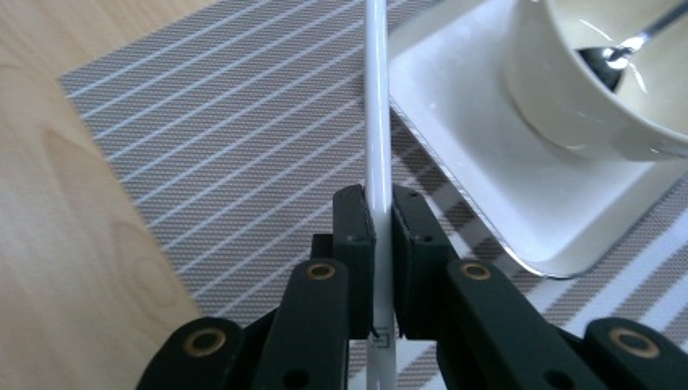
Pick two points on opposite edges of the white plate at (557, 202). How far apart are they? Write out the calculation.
True size ≈ 14.9 cm
Edge pixels: (412, 21), (623, 233)
Apparent size = √((623 − 412)² + (233 − 21)²) = 299 px
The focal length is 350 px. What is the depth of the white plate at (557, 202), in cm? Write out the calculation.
Depth = focal length × true size ÷ apparent size = 350 × 14.9 ÷ 299 = 17.4 cm
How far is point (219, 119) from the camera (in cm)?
17.5
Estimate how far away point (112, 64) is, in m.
0.175
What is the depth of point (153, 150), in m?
0.167
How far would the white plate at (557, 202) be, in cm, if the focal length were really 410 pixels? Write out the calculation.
Depth = focal length × true size ÷ apparent size = 410 × 14.9 ÷ 299 = 20.4 cm
